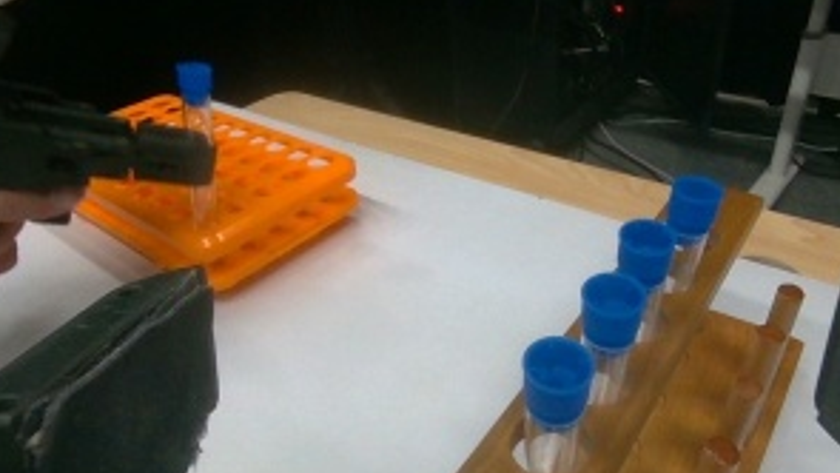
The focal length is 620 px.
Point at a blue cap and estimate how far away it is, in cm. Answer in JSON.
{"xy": [559, 366], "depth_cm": 14.7}
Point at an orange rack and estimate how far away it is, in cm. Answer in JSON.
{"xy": [283, 192], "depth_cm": 38.0}
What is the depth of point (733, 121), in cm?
195.3
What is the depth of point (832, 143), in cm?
173.4
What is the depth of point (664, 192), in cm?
48.0
